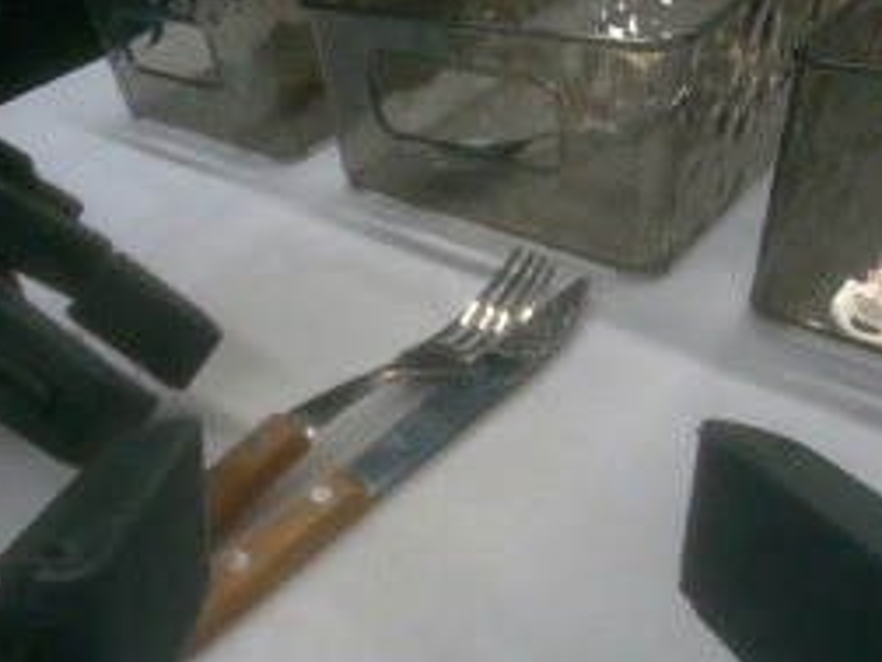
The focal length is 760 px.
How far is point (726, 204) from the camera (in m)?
0.266
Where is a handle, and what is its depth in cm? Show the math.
Location: (278, 544)
Endpoints: (243, 536), (279, 578)
Size in the image = sqrt((279 - 243)**2 + (578 - 536)**2) = 55 px
Real size ~ 1.4 cm
Distance = focal length * real size / size in the image = 760 * 1.4 / 55 = 19.3 cm
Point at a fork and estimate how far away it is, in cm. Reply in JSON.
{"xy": [271, 446], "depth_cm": 19.8}
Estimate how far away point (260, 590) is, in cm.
18.6
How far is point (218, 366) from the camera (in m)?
0.258
